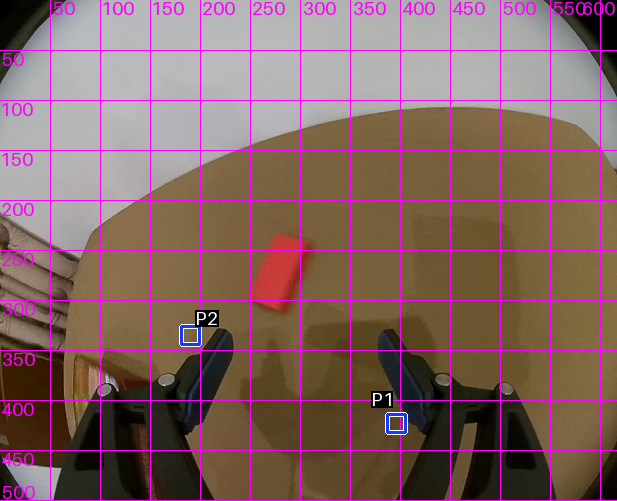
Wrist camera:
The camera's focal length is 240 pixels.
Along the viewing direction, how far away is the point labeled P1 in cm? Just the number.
17.3
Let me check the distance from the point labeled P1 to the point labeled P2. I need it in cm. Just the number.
26.2
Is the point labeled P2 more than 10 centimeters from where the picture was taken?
Yes
